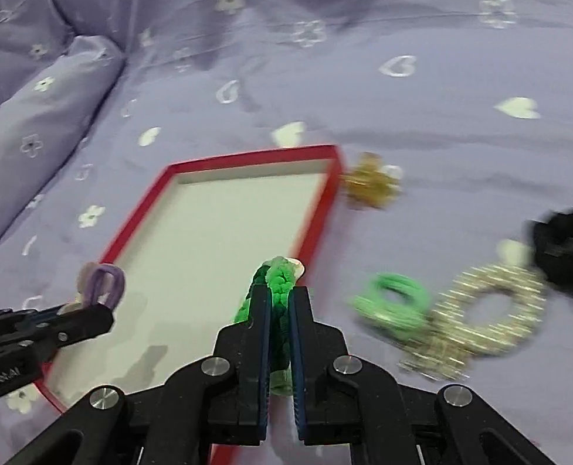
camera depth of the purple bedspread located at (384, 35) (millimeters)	374
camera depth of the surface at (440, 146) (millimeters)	275
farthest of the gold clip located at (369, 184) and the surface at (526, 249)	gold clip located at (369, 184)
